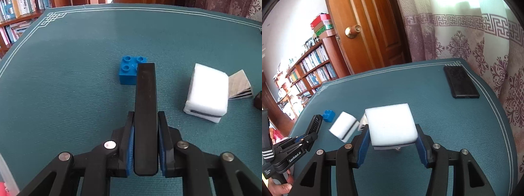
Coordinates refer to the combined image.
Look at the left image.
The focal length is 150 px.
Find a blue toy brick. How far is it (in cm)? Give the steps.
Pixel: (130, 71)
Edges: (129, 85), (134, 57)
Apparent span = √((134 - 129)² + (85 - 57)²) = 28 px
True span ≈ 3.6 cm
Distance from the camera = focal length × true span / apparent span = 150 × 3.6 / 28 = 19.3 cm
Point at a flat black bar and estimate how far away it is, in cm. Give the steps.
Pixel: (146, 101)
Edges: (134, 119), (157, 119)
Apparent span = 157 - 134 = 23 px
True span ≈ 1.6 cm
Distance from the camera = focal length × true span / apparent span = 150 × 1.6 / 23 = 10.4 cm
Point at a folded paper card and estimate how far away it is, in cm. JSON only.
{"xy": [240, 86], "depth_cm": 16.7}
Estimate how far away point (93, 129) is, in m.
0.145
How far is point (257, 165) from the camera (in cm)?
11.5
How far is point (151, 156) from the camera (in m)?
0.083
